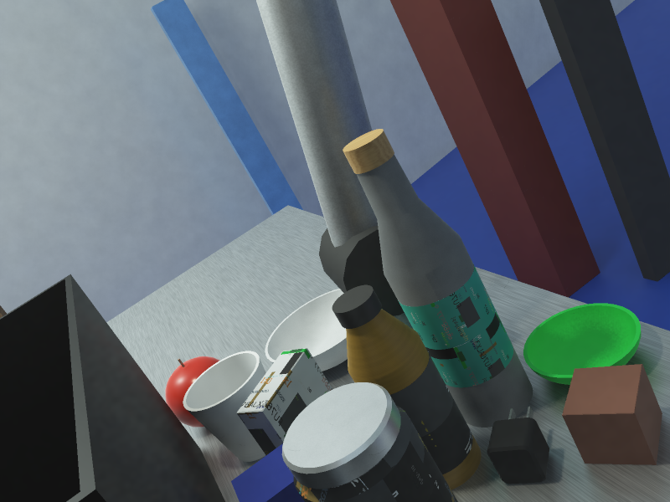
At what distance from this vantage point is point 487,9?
169.3 centimetres

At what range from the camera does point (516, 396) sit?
0.476 m

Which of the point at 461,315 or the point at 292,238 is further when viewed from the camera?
the point at 292,238

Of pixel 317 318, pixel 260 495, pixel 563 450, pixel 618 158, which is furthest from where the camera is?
pixel 618 158

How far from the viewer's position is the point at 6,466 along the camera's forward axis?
58.3cm

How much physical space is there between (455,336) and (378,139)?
0.147 metres

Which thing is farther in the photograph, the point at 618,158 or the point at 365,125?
the point at 618,158

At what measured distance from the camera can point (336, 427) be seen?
1.130 ft

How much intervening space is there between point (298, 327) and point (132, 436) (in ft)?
1.291

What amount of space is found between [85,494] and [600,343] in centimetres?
39.9

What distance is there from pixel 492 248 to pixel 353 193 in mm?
2068

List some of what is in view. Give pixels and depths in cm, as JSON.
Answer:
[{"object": "bottle", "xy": [407, 380], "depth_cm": 41.7}, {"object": "cup", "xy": [227, 408], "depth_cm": 56.0}, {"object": "jar", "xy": [361, 451], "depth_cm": 32.0}]

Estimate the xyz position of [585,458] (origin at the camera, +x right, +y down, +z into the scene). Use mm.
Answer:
(158, 131, 410)

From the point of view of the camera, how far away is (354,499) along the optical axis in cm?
32.4

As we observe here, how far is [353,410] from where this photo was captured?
0.351 meters

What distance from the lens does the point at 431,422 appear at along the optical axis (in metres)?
0.429

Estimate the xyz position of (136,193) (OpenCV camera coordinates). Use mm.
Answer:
(-842, -244, 2759)

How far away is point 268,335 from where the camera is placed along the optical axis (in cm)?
81.6
